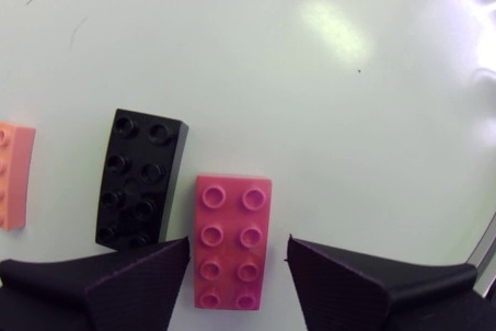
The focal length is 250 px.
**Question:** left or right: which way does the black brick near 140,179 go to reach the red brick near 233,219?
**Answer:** Right

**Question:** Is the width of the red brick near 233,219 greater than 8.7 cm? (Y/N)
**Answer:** N

